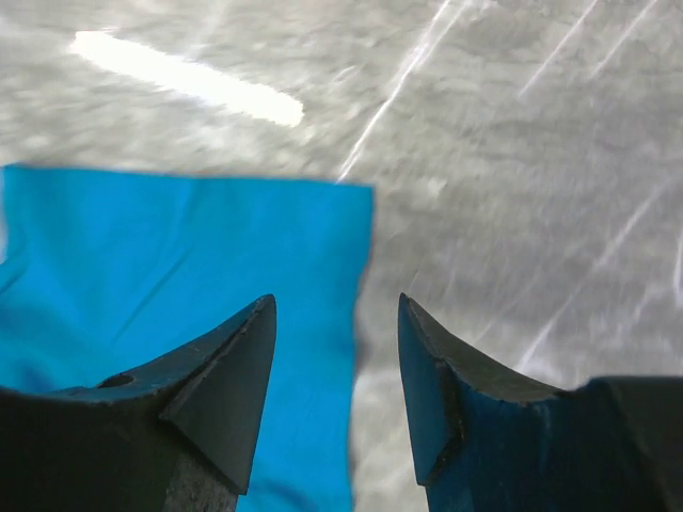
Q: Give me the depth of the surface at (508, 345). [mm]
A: 193 mm
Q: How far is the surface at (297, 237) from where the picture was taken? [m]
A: 0.19 m
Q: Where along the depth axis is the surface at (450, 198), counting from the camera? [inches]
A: 7 in
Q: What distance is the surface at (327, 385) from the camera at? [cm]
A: 20 cm
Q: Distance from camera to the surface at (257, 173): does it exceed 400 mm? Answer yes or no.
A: No
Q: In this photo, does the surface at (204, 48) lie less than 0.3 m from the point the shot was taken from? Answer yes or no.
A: Yes
